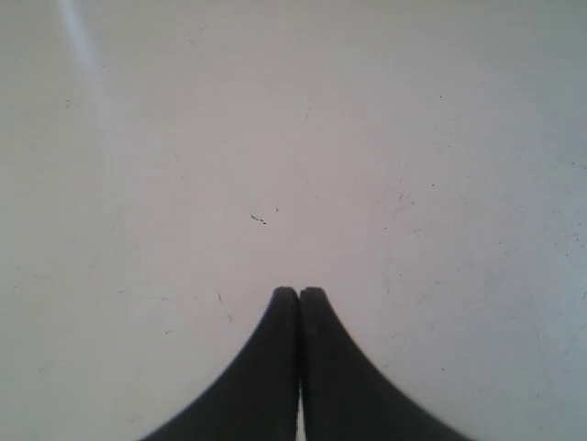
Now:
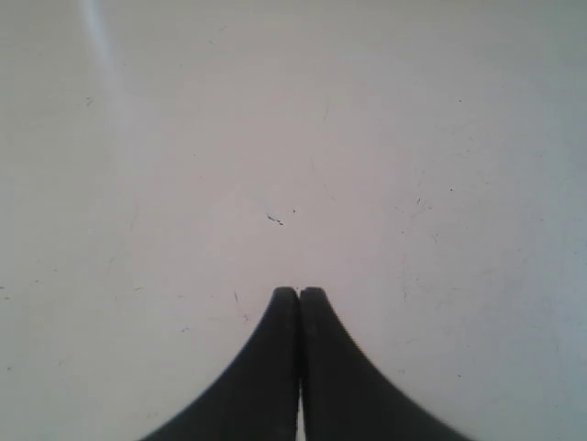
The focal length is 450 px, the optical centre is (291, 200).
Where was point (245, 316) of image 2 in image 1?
[229, 316]
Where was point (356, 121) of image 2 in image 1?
[338, 119]
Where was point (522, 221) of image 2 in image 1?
[502, 215]
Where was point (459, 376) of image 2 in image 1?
[443, 369]
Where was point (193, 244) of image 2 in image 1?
[177, 246]
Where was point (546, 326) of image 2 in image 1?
[527, 317]
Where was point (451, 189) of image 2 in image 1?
[433, 184]
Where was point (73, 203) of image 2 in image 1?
[53, 207]
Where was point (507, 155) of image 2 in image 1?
[487, 150]
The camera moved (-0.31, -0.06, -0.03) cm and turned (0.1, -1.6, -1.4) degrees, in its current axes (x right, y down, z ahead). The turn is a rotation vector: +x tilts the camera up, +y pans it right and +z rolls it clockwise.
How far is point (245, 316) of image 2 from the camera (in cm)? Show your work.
In image 1: (229, 316)
Lens distortion: small
Without the rotation = (229, 316) rotated by (-0.1, 1.6, 1.4) degrees = (239, 315)
Shift in x = 239 - 245 = -6 px, too small to triangulate
Depth by eye ≈ 26.5 cm
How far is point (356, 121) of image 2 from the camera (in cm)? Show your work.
In image 1: (338, 119)
Lens distortion: small
Without the rotation = (338, 119) rotated by (-0.1, 1.6, 1.4) degrees = (353, 121)
Shift in x = 353 - 356 = -3 px, too small to triangulate
Depth by eye ≈ 41.9 cm
